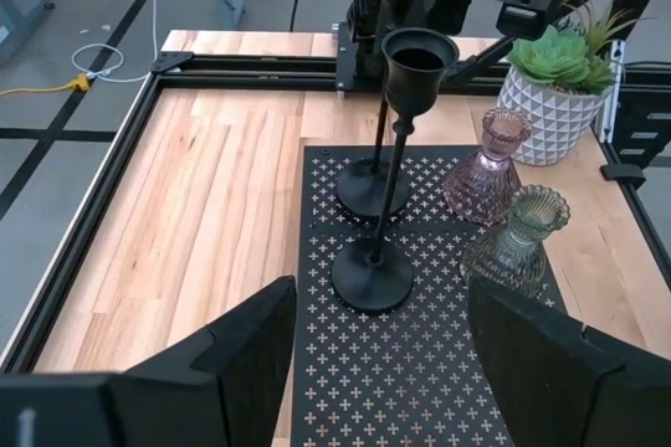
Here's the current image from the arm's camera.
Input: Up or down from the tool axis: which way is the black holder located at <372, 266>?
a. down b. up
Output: a
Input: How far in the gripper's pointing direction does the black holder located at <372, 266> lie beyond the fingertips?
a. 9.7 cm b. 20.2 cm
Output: b
